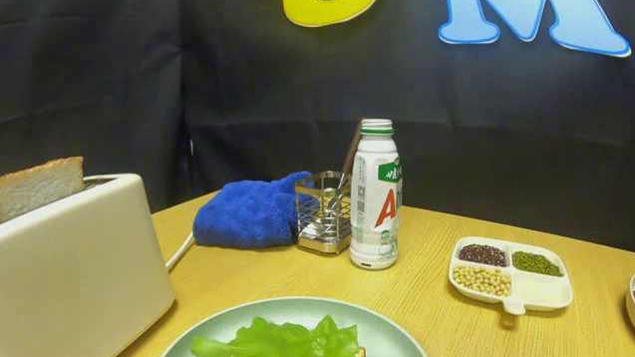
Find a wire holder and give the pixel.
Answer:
(324,211)

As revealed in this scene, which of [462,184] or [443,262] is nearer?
[443,262]

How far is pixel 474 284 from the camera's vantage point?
1.096 ft

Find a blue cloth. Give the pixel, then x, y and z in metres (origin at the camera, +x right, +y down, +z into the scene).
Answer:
(249, 215), at (-0.106, 0.066, 0.503)

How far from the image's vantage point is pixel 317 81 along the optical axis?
74.6 cm

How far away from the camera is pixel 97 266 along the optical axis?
0.213 metres

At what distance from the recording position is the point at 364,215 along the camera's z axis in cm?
40.3

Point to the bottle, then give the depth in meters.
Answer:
(374,191), 0.385 meters

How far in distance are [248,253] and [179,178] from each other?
775 millimetres

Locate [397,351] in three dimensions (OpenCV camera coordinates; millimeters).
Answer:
(70, 160, 229)

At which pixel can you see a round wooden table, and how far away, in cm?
(447, 338), 26.2 cm

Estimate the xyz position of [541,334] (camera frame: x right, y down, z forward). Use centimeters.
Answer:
(23.9, 16.6, 24.1)

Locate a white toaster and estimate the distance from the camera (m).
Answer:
(59, 296), 0.172 m

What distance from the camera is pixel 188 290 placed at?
37.3 cm

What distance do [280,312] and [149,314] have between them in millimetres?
134

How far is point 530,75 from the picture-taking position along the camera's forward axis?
0.446 metres

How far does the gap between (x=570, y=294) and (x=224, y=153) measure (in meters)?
0.989

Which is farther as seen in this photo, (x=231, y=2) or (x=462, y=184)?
(x=231, y=2)

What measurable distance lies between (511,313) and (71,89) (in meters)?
1.156

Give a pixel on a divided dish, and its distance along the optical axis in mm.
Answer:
[511,274], 343 mm

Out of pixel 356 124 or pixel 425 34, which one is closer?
pixel 425 34

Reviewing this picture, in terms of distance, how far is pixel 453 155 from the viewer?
0.581 m

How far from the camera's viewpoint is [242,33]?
0.857 m
